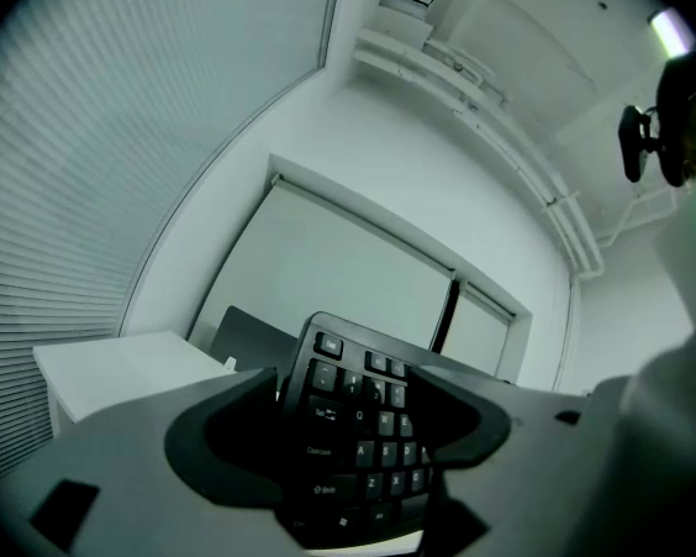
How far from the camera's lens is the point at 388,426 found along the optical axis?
0.304 feet

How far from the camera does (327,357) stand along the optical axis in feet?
0.337

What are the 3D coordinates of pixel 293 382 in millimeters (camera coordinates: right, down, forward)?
(-30, 57, 92)

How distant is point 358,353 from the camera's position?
108mm

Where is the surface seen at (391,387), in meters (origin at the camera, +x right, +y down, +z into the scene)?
(0.027, 0.067, 0.104)

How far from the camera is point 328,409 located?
0.089 m

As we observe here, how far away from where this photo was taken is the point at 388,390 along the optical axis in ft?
0.336

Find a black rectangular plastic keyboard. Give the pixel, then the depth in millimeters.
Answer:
(362, 437), 85 millimeters

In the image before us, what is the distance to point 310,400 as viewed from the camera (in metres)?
0.089

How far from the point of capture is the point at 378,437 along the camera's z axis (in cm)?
8.7

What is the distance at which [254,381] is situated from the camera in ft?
0.227
